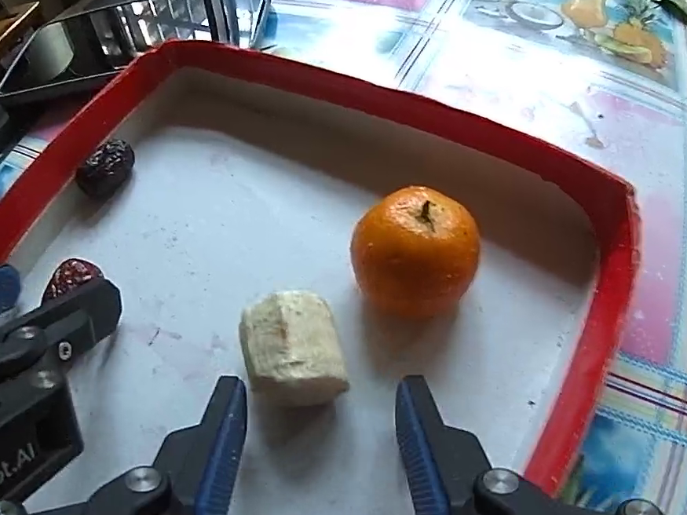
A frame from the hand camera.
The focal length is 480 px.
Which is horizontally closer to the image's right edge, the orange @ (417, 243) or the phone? The orange.
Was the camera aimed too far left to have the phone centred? No.
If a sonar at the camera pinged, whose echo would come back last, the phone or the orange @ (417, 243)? The phone.
